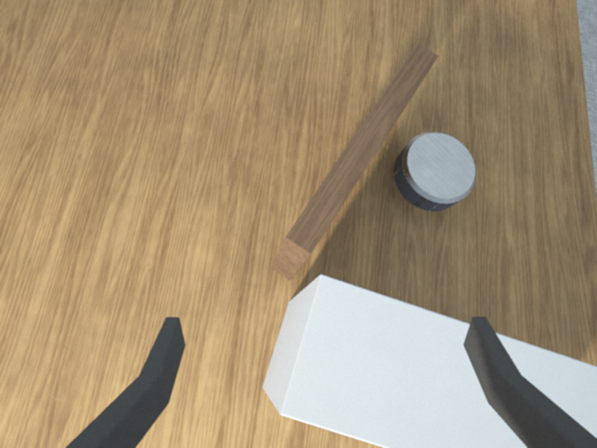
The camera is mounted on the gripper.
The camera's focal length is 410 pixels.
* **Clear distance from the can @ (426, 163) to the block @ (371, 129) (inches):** 1 in
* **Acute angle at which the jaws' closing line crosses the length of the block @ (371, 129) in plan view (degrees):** 57 deg
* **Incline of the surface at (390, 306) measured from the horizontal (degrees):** 0 deg
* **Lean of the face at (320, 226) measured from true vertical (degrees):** 90 deg
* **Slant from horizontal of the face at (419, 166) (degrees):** 0 deg
